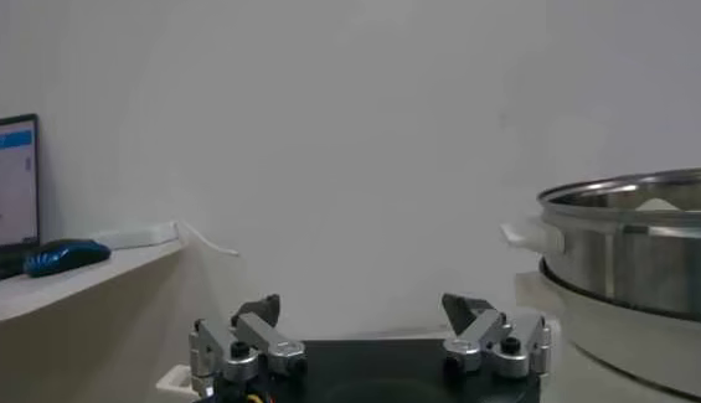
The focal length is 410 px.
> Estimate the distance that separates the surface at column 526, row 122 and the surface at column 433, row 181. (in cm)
16.5 centimeters
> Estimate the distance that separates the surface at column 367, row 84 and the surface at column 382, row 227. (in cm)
22.8 centimeters
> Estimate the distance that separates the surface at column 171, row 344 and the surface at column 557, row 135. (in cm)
73.3 centimeters
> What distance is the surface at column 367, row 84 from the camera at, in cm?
65.5 centimeters
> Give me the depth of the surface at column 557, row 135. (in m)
0.629 meters
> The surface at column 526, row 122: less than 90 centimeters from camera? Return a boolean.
true
